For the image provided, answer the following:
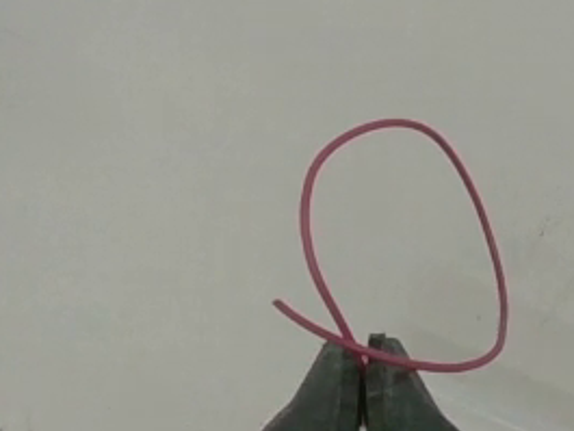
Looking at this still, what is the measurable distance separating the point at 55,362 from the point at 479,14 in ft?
1.068

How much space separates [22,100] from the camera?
0.573 m

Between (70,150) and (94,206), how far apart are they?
0.040 m

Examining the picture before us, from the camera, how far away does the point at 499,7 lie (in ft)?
1.905

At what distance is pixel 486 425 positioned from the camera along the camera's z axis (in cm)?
47.6

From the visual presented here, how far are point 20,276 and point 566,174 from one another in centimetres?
31.3

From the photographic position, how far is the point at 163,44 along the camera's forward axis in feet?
1.914

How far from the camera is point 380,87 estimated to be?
56.2 centimetres

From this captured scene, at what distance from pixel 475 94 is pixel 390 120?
54mm

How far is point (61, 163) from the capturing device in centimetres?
55.4

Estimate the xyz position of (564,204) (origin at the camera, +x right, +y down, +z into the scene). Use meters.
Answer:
(0.160, -0.006, 0.525)

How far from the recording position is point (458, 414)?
480mm

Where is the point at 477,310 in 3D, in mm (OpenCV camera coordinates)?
(105, 52, 503)

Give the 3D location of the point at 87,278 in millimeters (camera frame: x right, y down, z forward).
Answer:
(-108, 35, 524)

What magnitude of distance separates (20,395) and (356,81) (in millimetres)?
260

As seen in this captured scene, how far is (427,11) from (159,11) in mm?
167

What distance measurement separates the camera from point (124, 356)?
505 mm

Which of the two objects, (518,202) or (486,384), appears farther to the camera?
(518,202)

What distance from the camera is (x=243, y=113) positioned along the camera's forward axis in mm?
560
